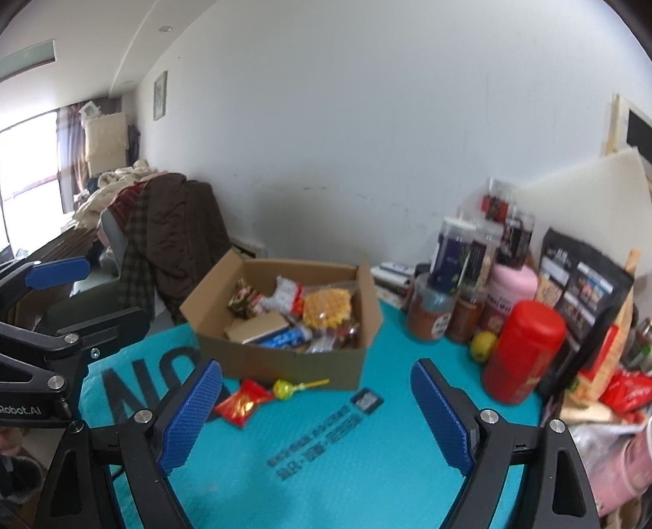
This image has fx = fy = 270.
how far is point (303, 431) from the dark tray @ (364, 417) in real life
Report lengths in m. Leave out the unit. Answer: Not in frame.
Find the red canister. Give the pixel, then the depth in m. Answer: (523, 353), 0.280 metres
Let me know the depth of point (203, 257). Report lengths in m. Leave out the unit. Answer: 0.915
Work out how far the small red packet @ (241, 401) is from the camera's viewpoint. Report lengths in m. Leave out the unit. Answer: 0.296
